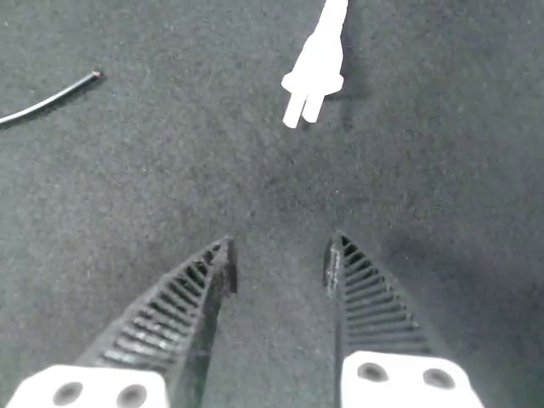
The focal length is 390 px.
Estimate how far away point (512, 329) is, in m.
0.136
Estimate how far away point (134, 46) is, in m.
0.166
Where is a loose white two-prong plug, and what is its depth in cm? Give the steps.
Position in the image: (314, 67)
Edge pixels: (288, 126), (342, 28)
Apparent size = sqrt((342 - 288)^2 + (126 - 28)^2) = 112 px
True size ≈ 4.2 cm
Distance from the camera = focal length * true size / apparent size = 390 * 4.2 / 112 = 14.6 cm
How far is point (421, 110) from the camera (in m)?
0.145
